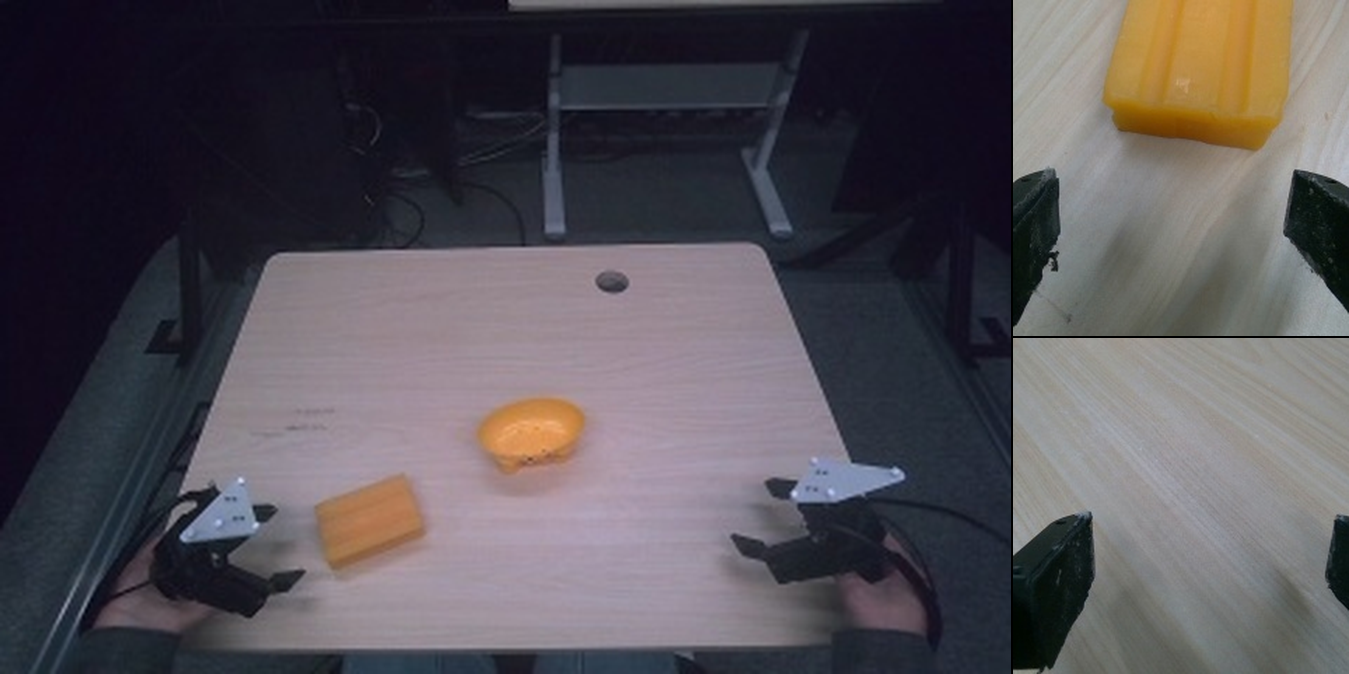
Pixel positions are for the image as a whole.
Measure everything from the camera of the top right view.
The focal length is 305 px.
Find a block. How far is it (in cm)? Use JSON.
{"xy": [1200, 66], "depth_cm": 12.0}
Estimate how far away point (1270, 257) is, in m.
0.124
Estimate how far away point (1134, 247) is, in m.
0.131
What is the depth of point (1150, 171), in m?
0.141
